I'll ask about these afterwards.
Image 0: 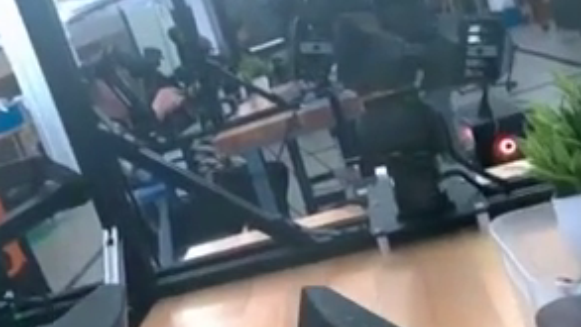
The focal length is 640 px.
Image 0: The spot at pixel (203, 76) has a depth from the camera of 2.456 m.
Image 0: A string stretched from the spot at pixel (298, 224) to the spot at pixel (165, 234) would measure 0.171 m.
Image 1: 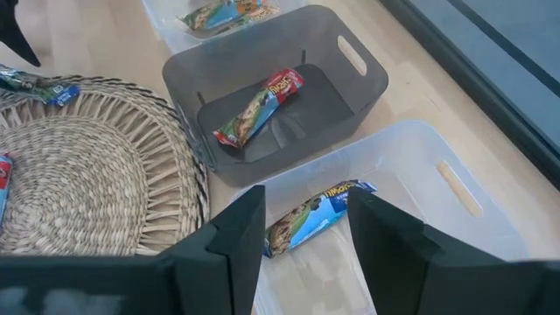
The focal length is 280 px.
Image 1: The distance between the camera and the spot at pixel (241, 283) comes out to 0.076 m.
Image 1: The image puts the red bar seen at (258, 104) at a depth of 0.330 m.
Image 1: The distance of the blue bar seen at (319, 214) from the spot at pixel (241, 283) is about 0.203 m.
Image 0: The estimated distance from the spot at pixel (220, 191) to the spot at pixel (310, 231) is 0.117 m.
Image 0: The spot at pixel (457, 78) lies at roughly 0.595 m from the camera.
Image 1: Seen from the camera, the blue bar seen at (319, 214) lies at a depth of 0.273 m.
